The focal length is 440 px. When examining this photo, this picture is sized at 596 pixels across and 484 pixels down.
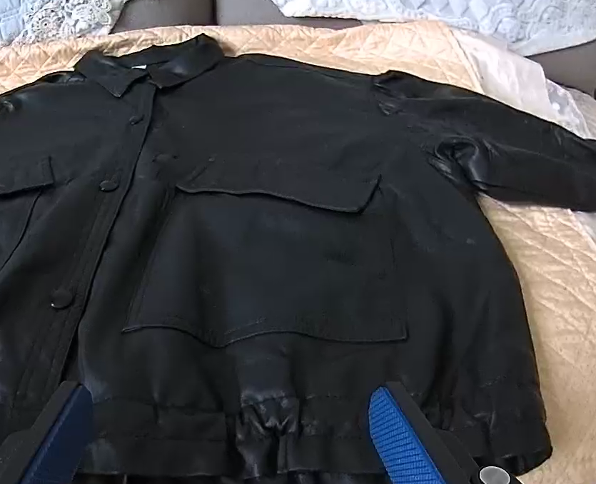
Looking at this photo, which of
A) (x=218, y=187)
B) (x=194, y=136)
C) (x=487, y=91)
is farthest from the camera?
(x=487, y=91)

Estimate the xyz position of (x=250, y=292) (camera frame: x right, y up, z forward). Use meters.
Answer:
(-0.029, -0.031, 0.271)

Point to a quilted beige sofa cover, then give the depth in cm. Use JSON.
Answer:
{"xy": [581, 295], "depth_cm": 27.7}

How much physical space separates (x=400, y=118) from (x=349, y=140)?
66 mm

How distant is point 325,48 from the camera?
0.59m

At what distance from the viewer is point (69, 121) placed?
0.43 meters

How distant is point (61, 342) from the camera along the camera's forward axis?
9.00 inches

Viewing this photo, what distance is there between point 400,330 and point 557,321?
0.12 m

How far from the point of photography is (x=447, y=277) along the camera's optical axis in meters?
0.27

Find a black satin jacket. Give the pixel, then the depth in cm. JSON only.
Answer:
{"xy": [203, 260], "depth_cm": 29.3}

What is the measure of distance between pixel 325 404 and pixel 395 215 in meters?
0.16

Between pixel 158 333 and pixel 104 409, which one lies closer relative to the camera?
pixel 104 409

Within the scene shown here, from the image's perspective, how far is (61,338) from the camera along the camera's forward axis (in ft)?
0.76

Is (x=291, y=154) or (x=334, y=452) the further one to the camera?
(x=291, y=154)

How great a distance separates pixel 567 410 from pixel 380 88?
15.02 inches

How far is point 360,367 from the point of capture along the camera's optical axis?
9.07 inches

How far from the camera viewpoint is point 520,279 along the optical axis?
28.7cm

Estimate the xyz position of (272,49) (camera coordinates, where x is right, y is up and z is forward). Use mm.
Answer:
(-28, 270, 578)

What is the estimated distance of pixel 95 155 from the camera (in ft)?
1.26
